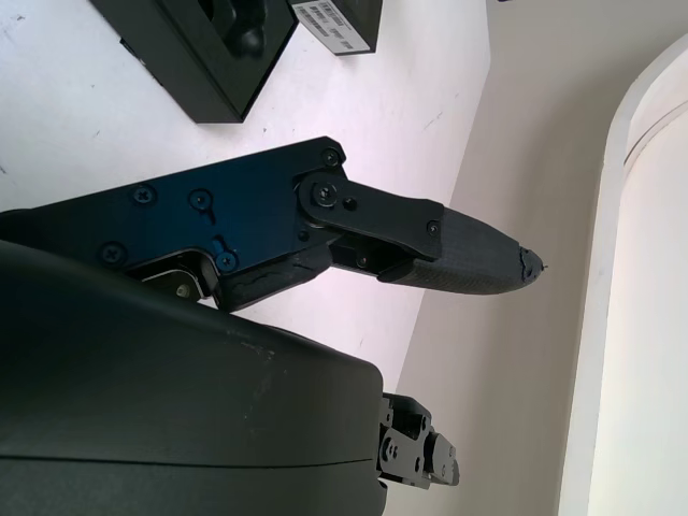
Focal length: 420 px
Input: Need to know how much deeper the point at (x=602, y=196) is than the box located at (x=204, y=48). Give it in inches. Format: JSON
Output: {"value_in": 20.6}
Input: How far is the point at (x=256, y=103) from where the picture was taken? Give it in inches. Format: JSON
Output: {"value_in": 11.8}
Input: Could you estimate how far the point at (x=320, y=188) is from the camera? Give it in inches. Format: JSON
Output: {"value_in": 3.6}
